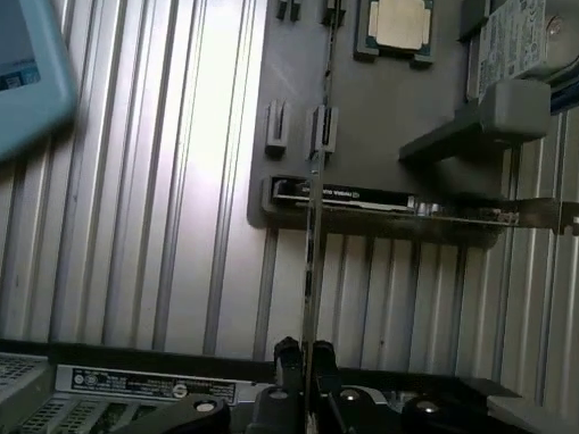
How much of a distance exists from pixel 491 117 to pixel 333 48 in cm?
16.5

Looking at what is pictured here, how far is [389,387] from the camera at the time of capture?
1.129ft

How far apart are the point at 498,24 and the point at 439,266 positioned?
0.187 meters

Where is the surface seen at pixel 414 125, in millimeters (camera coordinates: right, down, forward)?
(100, -74, 368)

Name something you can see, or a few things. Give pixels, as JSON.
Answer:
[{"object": "ram", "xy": [311, 259]}]

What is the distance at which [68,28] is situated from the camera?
1.129ft

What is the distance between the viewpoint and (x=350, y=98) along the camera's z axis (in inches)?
14.25

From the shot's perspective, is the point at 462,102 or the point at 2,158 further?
the point at 462,102

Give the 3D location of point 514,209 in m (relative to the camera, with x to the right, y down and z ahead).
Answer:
(0.147, -0.005, 0.300)

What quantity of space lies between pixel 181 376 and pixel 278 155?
0.183 meters

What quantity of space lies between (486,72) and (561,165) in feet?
0.402

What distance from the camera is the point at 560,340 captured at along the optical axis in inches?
15.02

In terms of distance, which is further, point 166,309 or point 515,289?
point 515,289

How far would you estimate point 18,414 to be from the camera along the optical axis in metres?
0.254

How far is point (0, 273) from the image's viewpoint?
32.3 cm

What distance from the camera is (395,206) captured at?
28.7cm

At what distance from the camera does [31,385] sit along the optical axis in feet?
0.892

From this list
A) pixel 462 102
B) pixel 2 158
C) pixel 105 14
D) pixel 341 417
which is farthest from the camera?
pixel 462 102
